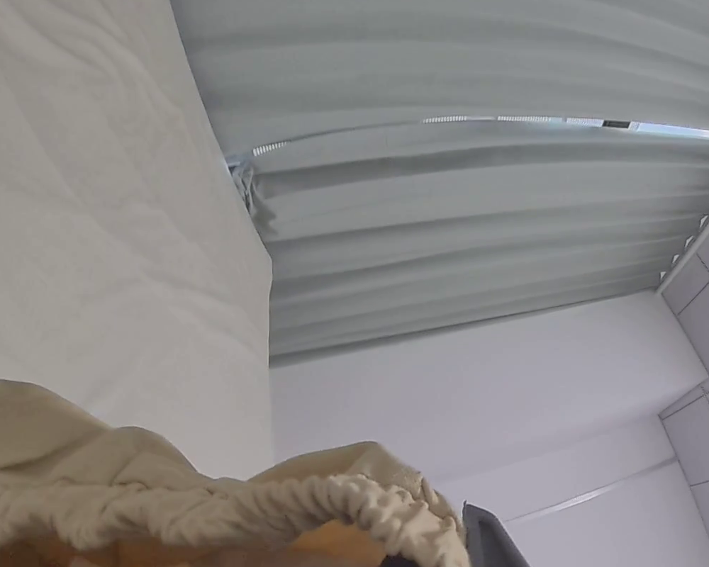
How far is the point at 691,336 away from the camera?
6.155ft

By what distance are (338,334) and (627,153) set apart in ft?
5.670

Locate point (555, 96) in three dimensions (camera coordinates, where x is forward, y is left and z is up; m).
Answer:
(1.122, -0.684, 0.701)

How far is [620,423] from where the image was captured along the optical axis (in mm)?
2048

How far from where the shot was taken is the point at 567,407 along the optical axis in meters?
1.909

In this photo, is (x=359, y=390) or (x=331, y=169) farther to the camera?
(x=359, y=390)

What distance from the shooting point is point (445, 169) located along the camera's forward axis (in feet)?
4.363

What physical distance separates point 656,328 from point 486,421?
1.468m

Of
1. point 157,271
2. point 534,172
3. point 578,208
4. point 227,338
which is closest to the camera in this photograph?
point 157,271

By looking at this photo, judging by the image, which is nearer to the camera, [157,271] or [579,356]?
[157,271]

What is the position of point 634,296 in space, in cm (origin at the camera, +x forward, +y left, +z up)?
(218.2, -202.1, -5.9)

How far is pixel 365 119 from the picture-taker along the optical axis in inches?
47.34

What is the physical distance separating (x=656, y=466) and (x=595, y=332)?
52.08 inches

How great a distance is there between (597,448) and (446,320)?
5.284 feet

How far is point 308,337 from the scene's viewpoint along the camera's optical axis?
2.073 m

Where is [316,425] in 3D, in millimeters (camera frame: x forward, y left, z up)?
(2079, 243, -817)

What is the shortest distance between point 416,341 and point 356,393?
0.483m

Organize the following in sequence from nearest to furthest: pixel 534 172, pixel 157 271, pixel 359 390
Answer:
pixel 157 271
pixel 534 172
pixel 359 390

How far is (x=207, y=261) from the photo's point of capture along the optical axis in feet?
3.282

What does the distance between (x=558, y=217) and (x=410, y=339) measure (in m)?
1.138

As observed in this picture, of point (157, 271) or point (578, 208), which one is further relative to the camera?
point (578, 208)

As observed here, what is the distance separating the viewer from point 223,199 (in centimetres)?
119.1

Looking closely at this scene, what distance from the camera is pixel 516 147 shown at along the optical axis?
1283mm
